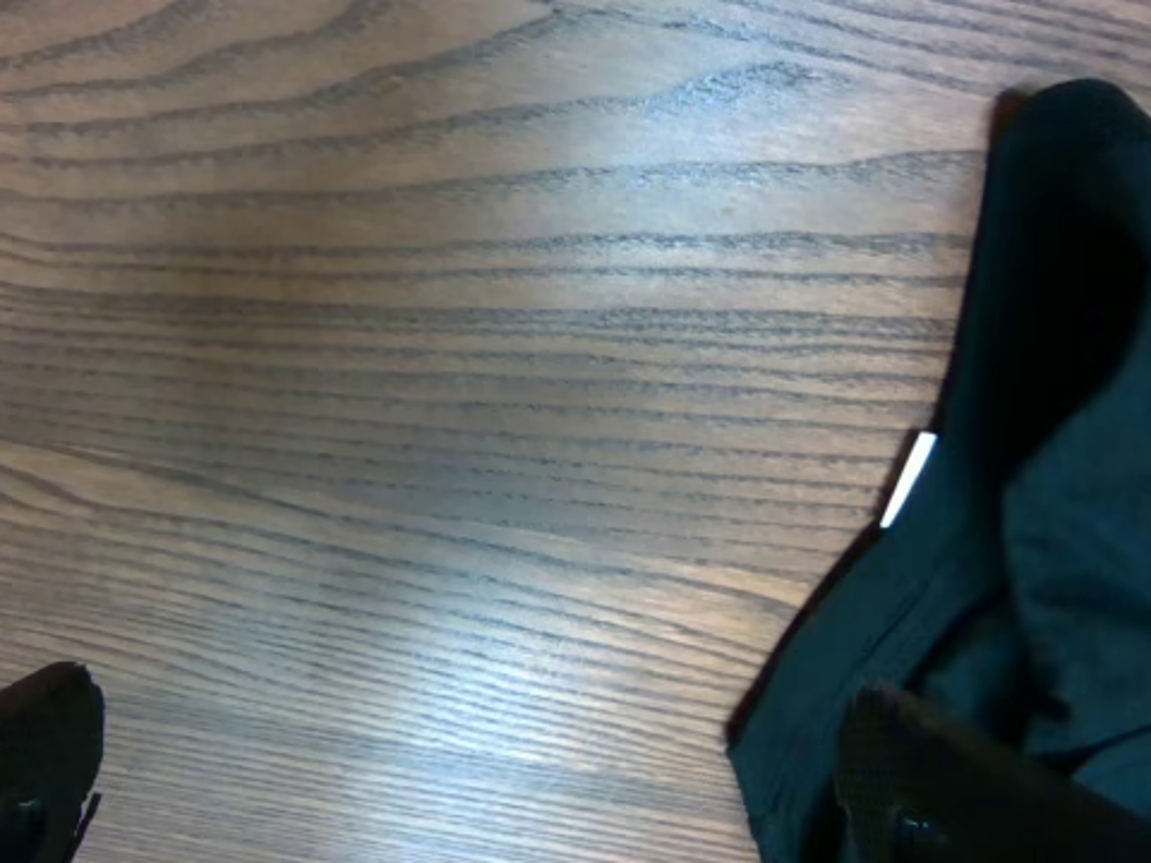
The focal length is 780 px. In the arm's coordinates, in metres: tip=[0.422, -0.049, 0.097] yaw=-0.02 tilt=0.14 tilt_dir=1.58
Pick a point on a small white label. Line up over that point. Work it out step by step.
Small white label: at (929, 439)
Where the gripper would land: (474, 441)
Gap right in the picture ≈ 0.113 m
Gap up in the picture ≈ 0.002 m
Picture right, in the arm's axes = (cos(yaw), sin(yaw)) = (cos(-0.02), sin(-0.02)) = (1.000, -0.020)
Picture up, in the arm's axes = (-sin(yaw), cos(yaw)) = (0.020, 1.000)
Move = gap right * picture right + gap up * picture up = 0.113 * (1.000, -0.020) + 0.002 * (0.020, 1.000) = (0.113, 0.000) m
Goal = tip + move = (0.422, -0.049) + (0.113, 0.000) = (0.535, -0.049) m
Distance to move = sqrt(0.113^2 + 0.000^2) = 0.113 m
Lined up before the move (within 0.02 m)? 0.113 >= 0.02, so no
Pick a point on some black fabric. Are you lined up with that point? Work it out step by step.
Black fabric: at (1039, 600)
Where the gripper would land: (474, 441)
Gap right in the picture ≈ 0.151 m
Gap up in the picture ≈ -0.042 m
Picture right, in the arm's axes = (cos(yaw), sin(yaw)) = (cos(-0.02), sin(-0.02)) = (1.000, -0.020)
Picture up, in the arm's axes = (-sin(yaw), cos(yaw)) = (0.020, 1.000)
Move = gap right * picture right + gap up * picture up = 0.151 * (1.000, -0.020) + (-0.042) * (0.020, 1.000) = (0.150, -0.045) m
Goal = tip + move = (0.422, -0.049) + (0.150, -0.045) = (0.572, -0.094) m
Distance to move = sqrt(0.150^2 + (-0.045)^2) = 0.157 m
Lined up (within 0.02 m)? 0.157 >= 0.02, so no
